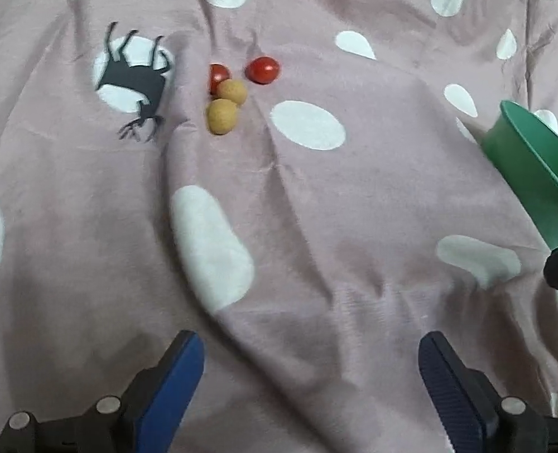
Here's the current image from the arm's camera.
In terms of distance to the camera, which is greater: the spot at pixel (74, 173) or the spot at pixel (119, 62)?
the spot at pixel (119, 62)

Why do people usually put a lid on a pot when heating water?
A lid keeps the heat in, so the water boils faster.

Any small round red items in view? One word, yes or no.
Yes

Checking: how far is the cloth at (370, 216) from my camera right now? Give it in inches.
around 9.3 in

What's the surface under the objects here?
It's a wrinkled, greyish-mauve cloth with pale oval spots.

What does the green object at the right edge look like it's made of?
It looks like it's made of smooth plastic.

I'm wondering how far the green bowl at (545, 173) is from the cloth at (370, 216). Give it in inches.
around 6.9 in

